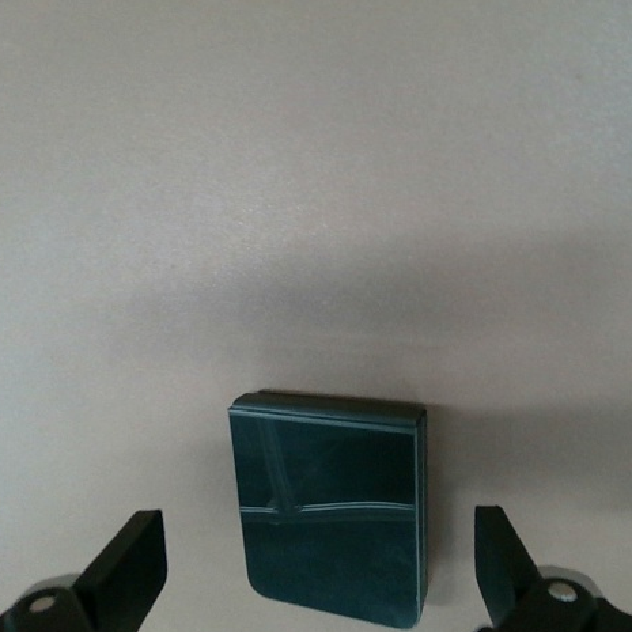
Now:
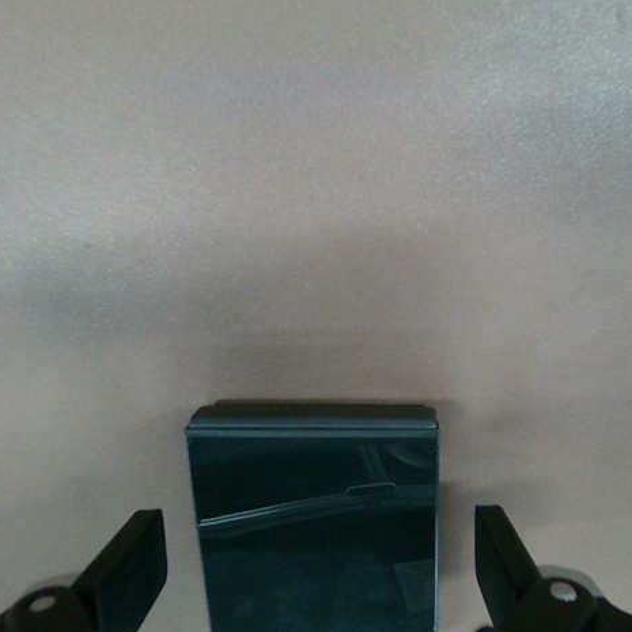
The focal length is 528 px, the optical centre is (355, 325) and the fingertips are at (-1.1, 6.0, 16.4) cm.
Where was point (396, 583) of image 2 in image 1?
[385, 556]
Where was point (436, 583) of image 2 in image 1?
[418, 561]
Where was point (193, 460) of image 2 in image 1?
[234, 435]
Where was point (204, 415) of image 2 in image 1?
[243, 399]
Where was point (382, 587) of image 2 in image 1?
[374, 557]
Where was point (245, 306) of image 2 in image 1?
[282, 315]
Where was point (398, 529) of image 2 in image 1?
[386, 509]
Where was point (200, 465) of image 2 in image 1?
[239, 440]
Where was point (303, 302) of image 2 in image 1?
[325, 314]
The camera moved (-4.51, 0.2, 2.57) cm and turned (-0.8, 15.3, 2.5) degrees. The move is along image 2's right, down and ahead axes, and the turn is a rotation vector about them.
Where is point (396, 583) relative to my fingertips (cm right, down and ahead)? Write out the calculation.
In image 1: (385, 556)
Lens distortion: small
Without the rotation = (385, 556) rotated by (0.8, -15.3, -2.5) degrees = (253, 553)
Disparity in x = 253 - 396 = -143 px
Pixels from centre = 253 - 355 = -102 px
Depth = (focal length * move right - pixels from centre * move ahead) / disparity = (528 * (-4.51) - (-102) * 2.57) / (-143) = (-2381.28 - (-262.14)) / (-143) = -2119.14 / (-143) = 14.8 cm
Right of the camera = (x - centre x) * depth / focal length = (396 - 355) * 14.8 / 528 = 1.1 cm
Down from the camera = (y - centre y) * depth / focal length = (583 - 325) * 14.8 / 528 = 7.2 cm
Offset = (right, down, depth) - fingertips = (1.1, 7.2, 14.8) - (-1.1, 6.0, 16.4) = (2.2, 1.2, -1.6) cm
Is that point where the fingertips would close? maybe
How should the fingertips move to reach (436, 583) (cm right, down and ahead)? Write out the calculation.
In image 1: (418, 561)
Lens distortion: small
Without the rotation = (418, 561) rotated by (0.8, -15.3, -2.5) degrees = (286, 553)
Disparity in x = 286 - 436 = -150 px
Pixels from centre = 286 - 355 = -69 px
Depth = (focal length * move right - pixels from centre * move ahead) / disparity = (528 * (-4.51) - (-69) * 2.57) / (-150) = (-2381.28 - (-177.33)) / (-150) = -2203.95 / (-150) = 14.7 cm
Right of the camera = (x - centre x) * depth / focal length = (436 - 355) * 14.7 / 528 = 2.3 cm
Down from the camera = (y - centre y) * depth / focal length = (583 - 325) * 14.7 / 528 = 7.2 cm
Offset = (right, down, depth) - fingertips = (2.3, 7.2, 14.7) - (-1.1, 6.0, 16.4) = (3.4, 1.2, -1.7) cm
Is that point where the fingertips would close? maybe
